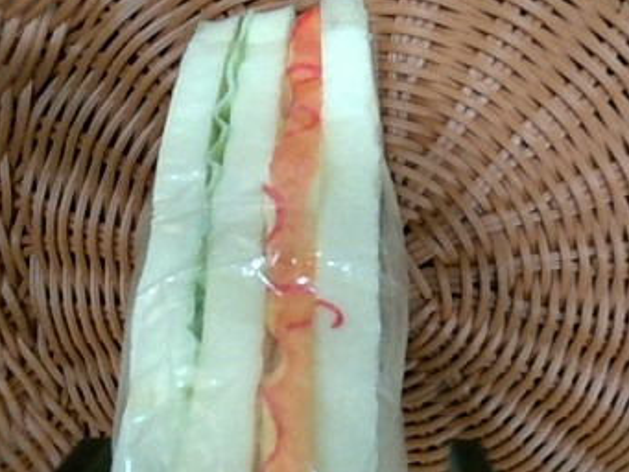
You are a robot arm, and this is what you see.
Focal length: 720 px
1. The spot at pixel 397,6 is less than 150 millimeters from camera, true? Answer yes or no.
no
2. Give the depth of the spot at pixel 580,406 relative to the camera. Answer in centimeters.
21.6 centimeters
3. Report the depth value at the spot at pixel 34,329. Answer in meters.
0.236 meters
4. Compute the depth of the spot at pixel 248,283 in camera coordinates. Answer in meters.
0.139 meters
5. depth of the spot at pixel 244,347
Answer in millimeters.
133 millimeters
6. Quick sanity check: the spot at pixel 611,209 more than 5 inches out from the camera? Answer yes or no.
yes
